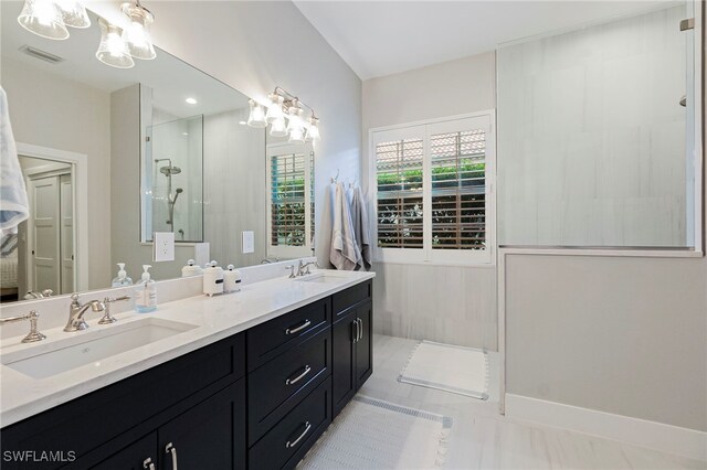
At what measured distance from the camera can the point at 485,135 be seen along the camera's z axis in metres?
2.95

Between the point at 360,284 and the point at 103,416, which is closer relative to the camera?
the point at 103,416

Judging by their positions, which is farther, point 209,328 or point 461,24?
point 461,24

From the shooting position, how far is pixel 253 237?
1.97 meters

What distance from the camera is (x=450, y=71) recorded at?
3.08m

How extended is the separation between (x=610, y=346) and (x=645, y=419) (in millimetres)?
396

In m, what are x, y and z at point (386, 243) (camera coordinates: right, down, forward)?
(0.37, 0.09, 3.40)

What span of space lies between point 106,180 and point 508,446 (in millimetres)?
2322

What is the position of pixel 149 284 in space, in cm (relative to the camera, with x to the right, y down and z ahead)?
(-83, 20, 124)

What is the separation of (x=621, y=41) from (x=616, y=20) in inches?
5.3

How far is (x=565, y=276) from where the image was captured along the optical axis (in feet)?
6.00

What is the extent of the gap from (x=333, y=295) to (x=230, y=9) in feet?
5.72

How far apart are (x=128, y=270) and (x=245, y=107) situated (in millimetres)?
1181

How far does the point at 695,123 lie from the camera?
1.63m

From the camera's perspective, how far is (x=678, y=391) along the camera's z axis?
1.60m

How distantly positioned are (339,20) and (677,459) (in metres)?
3.53

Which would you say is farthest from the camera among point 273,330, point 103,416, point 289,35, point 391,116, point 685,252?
point 391,116

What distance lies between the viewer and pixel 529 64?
2146mm

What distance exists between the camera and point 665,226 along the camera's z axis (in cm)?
176

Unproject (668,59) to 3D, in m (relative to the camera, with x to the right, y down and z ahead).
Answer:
(1.94, -1.08, 1.86)

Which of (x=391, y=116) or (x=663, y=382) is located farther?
(x=391, y=116)

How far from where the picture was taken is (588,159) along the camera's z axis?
2.01m

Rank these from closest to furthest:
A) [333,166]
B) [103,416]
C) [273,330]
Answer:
[103,416]
[273,330]
[333,166]
